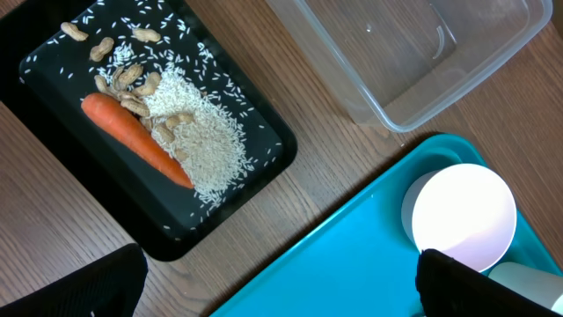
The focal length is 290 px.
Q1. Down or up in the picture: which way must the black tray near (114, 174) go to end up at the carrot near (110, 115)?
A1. Up.

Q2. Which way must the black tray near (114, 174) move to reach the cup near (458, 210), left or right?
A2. Right.

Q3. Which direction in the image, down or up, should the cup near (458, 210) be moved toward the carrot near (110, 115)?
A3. Up.

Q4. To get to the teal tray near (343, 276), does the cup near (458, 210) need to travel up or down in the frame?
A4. Down.

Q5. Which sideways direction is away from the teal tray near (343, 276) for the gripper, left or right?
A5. Left.

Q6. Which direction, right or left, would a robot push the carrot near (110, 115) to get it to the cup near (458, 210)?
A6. Right.

